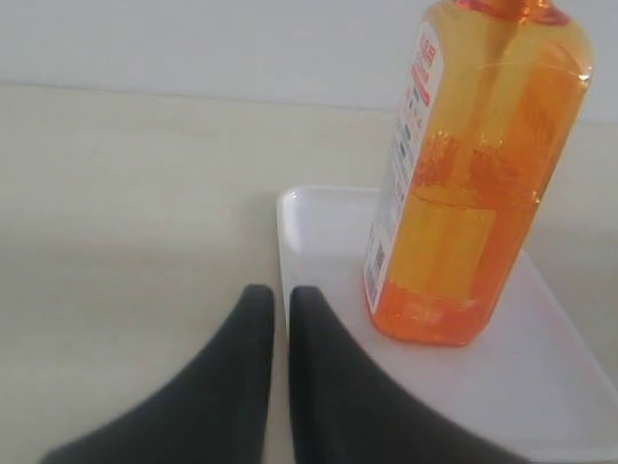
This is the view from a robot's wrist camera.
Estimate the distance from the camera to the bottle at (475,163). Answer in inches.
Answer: About 11.7 inches from the camera.
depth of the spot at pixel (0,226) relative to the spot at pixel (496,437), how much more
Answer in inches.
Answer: The gap is 4.0 inches.
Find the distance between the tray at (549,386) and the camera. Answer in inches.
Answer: 14.4 inches from the camera.
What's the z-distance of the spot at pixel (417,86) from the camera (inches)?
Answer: 12.3 inches.
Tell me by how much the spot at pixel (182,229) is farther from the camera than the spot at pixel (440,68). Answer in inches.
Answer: Roughly 6.9 inches.
